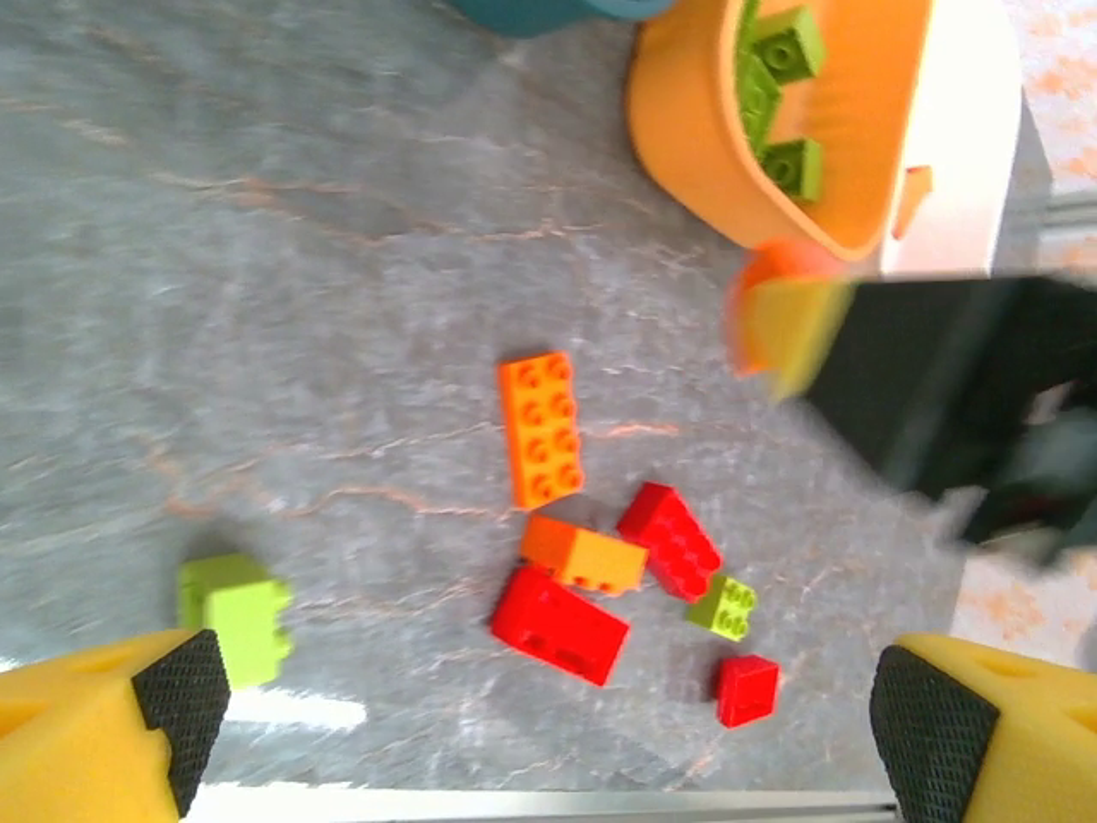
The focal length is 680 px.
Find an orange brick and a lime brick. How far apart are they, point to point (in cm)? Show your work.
Orange brick: pixel (539, 398), depth ≈ 28.4 cm
Lime brick: pixel (230, 595), depth ≈ 18.9 cm
Gap in the image plane ≈ 10.4 cm
Depth gap = 28.4 − 18.9 = 9.5 cm
Total distance = √(gap in the image plane² + depth gap²) = √(10.4² + 9.5²) = 14.1 cm
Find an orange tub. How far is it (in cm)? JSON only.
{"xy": [854, 107], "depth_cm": 38.1}
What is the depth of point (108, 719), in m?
0.070
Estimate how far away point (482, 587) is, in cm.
28.8
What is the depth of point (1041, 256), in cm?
81.1
